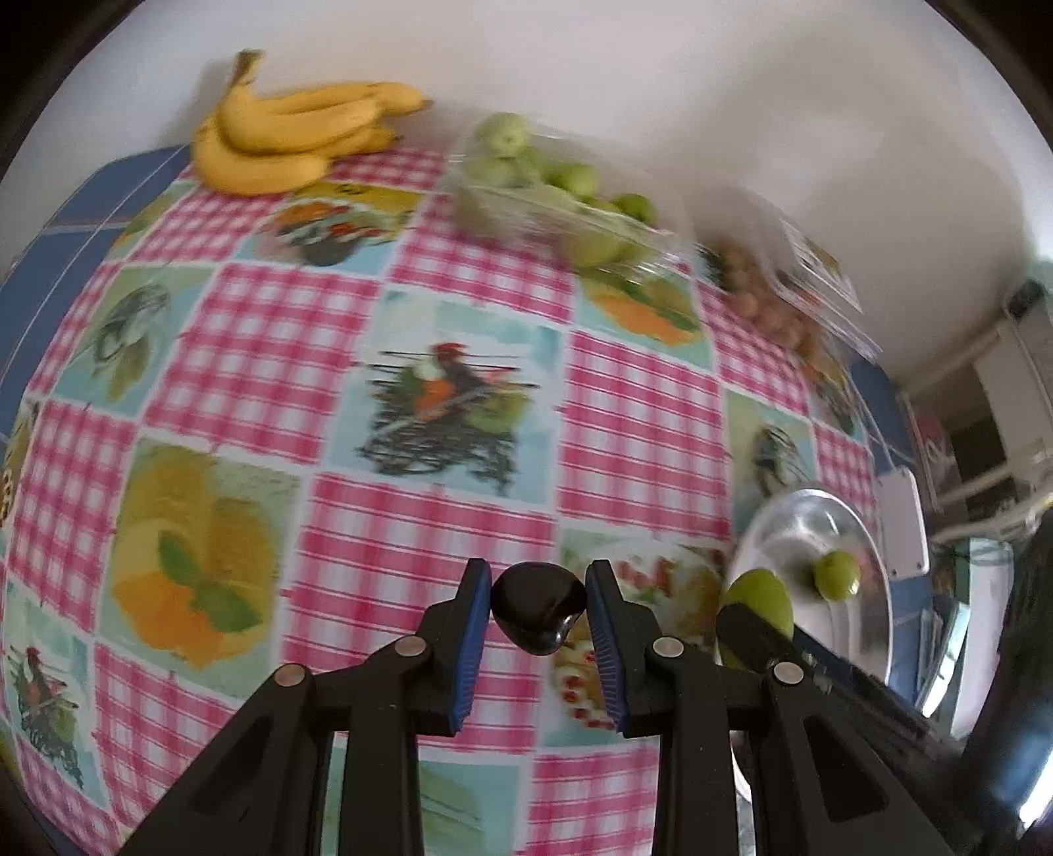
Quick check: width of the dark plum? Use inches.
1.1
